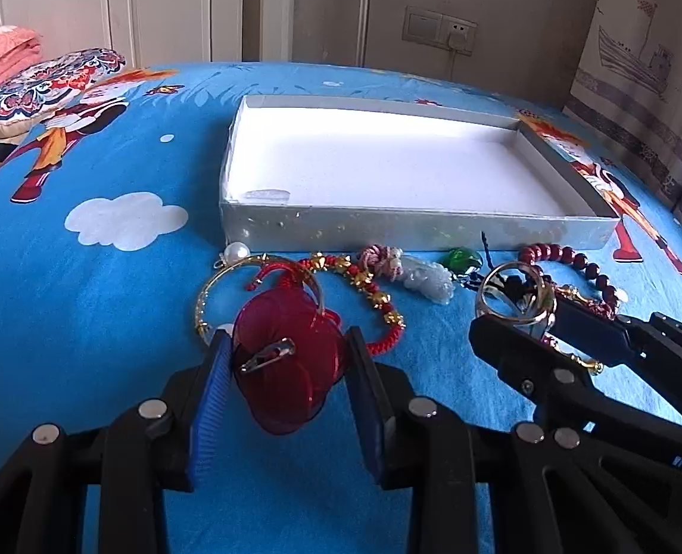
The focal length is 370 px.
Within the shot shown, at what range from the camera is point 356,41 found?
0.702 metres

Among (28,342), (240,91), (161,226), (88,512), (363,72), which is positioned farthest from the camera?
(363,72)

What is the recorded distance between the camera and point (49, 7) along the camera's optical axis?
24.00 inches

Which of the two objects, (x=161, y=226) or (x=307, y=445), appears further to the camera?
(x=161, y=226)

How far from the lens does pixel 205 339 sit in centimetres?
15.6

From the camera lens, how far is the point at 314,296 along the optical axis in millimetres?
180

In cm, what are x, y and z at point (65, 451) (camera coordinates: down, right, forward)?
(4.0, -5.8, 5.7)

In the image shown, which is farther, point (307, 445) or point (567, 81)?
point (567, 81)

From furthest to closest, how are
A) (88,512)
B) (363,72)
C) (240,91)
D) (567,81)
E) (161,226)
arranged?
1. (567,81)
2. (363,72)
3. (240,91)
4. (161,226)
5. (88,512)

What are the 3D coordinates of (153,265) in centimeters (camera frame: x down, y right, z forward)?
(-0.5, -10.2, 18.2)

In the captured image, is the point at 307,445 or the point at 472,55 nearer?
the point at 307,445

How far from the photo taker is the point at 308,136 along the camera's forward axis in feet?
0.966

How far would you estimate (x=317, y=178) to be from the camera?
255 millimetres

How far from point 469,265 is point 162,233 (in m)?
0.184

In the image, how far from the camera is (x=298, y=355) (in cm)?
10.9

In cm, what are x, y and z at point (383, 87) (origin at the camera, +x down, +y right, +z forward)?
(-25.1, 6.4, 44.6)

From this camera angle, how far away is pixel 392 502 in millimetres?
119

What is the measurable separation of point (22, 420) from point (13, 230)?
0.154 meters

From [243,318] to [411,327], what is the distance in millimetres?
91

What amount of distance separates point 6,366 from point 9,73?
43.51 inches

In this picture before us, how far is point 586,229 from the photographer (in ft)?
0.747

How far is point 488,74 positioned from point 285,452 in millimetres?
940

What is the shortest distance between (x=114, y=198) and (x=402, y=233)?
0.195 meters
